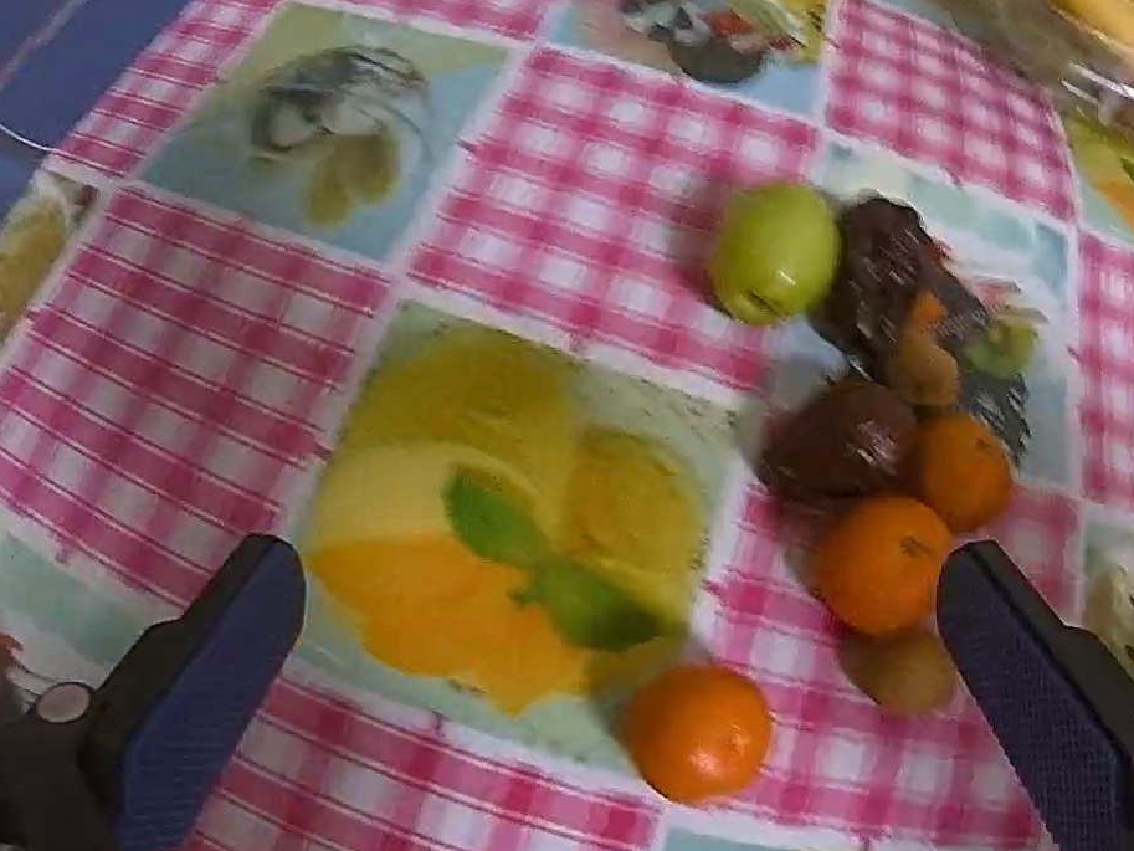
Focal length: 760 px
### If fog creeps into the image from the top edge, which of the orange @ (694, 728) or the green fruit @ (776, 252) is swallowed first?
the green fruit

### Which way should the wrist camera pan, left or right, to push the dark wrinkled fruit @ (846, 442) out of the image soonest?
left

### In a NumPy image array indexed as img[row, col] with row 0 at the top, is the row index of the green fruit @ (776, 252) smaller than that of the orange @ (694, 728)?
yes

